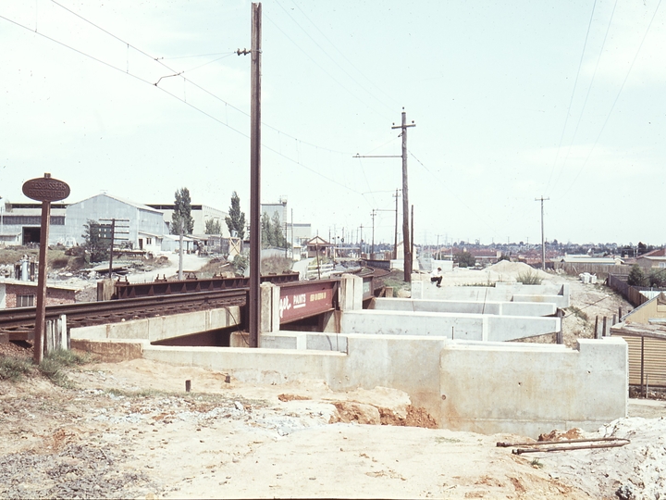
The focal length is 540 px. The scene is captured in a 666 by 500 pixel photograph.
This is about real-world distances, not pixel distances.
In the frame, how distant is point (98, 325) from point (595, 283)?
48557 millimetres

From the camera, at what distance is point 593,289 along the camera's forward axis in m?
46.1

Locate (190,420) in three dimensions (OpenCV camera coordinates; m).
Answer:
(-2.00, 2.38, 7.45)

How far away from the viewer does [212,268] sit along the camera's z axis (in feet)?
170

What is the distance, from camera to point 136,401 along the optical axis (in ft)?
26.7

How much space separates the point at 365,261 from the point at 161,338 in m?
50.5

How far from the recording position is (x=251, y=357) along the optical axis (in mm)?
11758

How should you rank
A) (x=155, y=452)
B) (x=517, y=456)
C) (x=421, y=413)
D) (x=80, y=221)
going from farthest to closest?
1. (x=80, y=221)
2. (x=421, y=413)
3. (x=517, y=456)
4. (x=155, y=452)

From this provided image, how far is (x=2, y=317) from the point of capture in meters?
11.3

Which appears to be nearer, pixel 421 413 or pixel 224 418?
pixel 224 418

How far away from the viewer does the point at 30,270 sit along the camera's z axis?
4122cm

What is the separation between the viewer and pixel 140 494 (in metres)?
4.78

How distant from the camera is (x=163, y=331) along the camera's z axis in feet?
43.2

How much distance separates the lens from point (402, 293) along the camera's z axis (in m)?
33.7

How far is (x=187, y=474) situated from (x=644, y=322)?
27.7 metres

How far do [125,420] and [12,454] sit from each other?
5.81ft

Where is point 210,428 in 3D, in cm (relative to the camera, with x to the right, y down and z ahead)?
(-166, 241, 722)

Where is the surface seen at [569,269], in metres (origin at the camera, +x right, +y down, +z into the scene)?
(30.79, 2.60, 71.04)

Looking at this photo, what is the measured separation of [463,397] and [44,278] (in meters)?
8.90

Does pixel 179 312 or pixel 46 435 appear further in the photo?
pixel 179 312

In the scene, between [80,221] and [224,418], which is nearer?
[224,418]

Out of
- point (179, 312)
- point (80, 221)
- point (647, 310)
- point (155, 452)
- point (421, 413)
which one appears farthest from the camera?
point (80, 221)

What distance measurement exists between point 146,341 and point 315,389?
384cm
